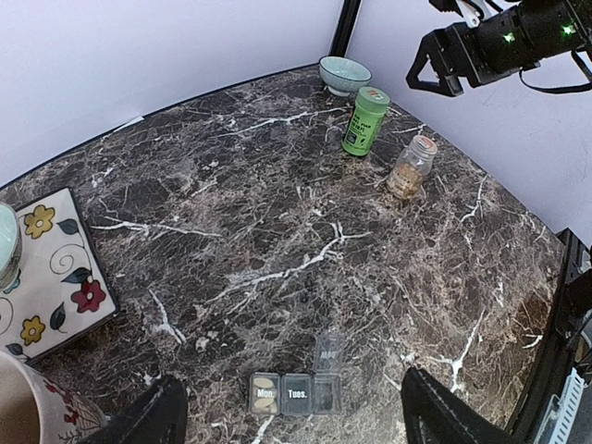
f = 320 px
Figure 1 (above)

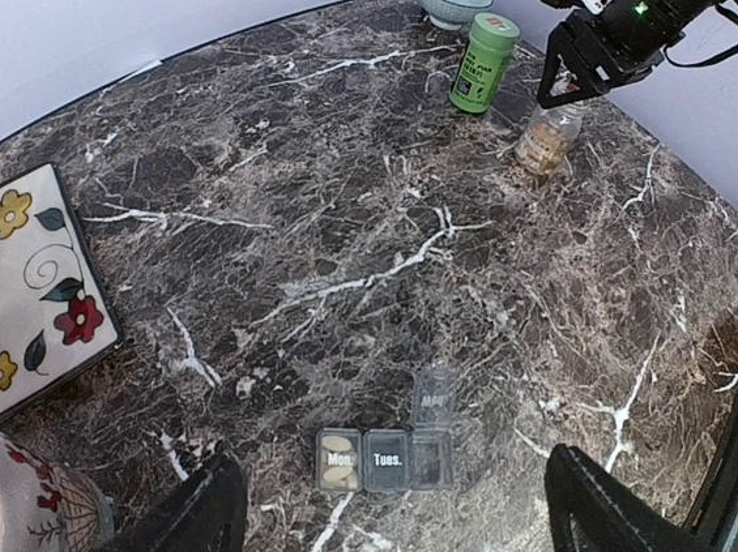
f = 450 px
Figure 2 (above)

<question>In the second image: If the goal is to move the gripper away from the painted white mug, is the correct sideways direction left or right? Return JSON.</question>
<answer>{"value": "right"}</answer>
